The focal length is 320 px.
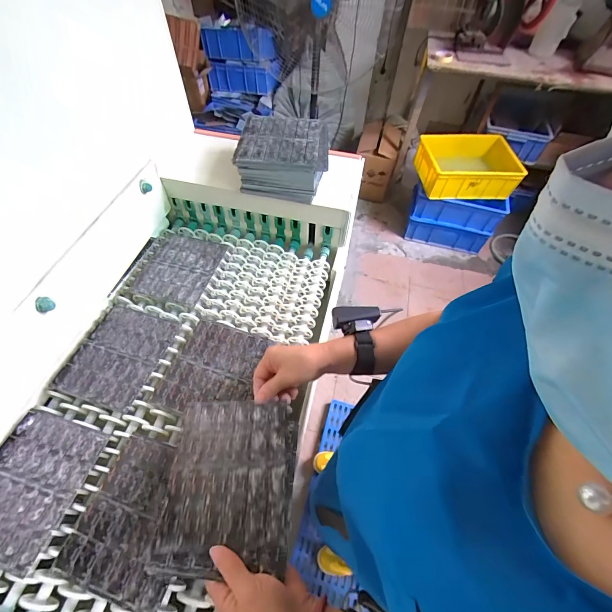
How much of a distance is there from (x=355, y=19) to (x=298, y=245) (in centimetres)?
120.9

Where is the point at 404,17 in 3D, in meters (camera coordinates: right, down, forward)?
(0.509, -1.499, 1.668)

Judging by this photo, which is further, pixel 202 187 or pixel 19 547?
pixel 202 187

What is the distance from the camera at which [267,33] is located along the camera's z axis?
1892mm

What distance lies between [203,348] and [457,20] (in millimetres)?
2173

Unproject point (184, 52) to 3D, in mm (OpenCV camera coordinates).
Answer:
(-848, -1774, 2245)

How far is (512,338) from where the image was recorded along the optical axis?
0.217m

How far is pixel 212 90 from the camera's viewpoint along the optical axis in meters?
2.335

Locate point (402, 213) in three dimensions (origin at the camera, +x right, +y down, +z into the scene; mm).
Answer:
(662, -634, 2197)

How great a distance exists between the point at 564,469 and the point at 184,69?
295.7 centimetres

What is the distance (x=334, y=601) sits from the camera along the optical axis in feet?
3.507

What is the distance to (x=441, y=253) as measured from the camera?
2032 millimetres

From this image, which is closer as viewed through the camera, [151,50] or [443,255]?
[151,50]

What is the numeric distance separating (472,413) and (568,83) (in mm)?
1953

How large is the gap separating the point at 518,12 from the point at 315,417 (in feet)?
6.579

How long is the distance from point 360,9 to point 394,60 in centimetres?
83.2

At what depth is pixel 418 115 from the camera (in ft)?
6.265

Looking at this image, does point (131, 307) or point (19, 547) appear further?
point (131, 307)

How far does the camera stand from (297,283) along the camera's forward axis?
2.196 feet

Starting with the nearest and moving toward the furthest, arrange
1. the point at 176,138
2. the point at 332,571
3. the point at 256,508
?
the point at 256,508, the point at 176,138, the point at 332,571

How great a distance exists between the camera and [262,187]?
0.642 metres

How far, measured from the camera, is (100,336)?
570 millimetres

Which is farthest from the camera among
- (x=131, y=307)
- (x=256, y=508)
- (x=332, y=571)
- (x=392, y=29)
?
(x=392, y=29)
